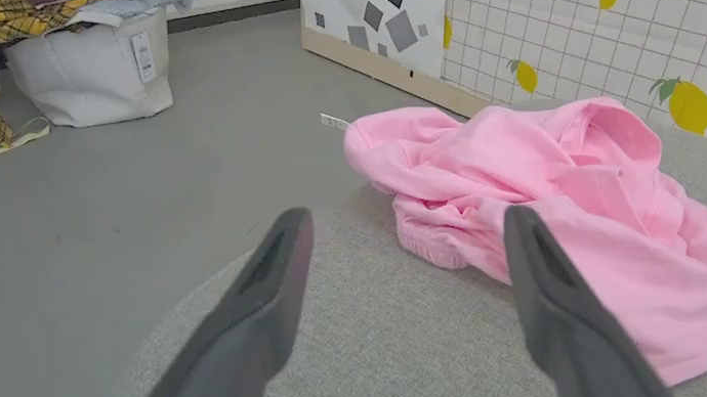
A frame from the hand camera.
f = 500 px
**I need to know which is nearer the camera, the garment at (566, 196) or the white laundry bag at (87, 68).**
the garment

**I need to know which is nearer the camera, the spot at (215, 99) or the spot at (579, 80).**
the spot at (579, 80)

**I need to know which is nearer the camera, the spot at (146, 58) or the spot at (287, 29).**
the spot at (146, 58)

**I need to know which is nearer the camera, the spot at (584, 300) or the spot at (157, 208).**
the spot at (584, 300)

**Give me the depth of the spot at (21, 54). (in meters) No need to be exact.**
1.10 meters

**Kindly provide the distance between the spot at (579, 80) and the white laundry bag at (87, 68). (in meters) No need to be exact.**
1.05 meters

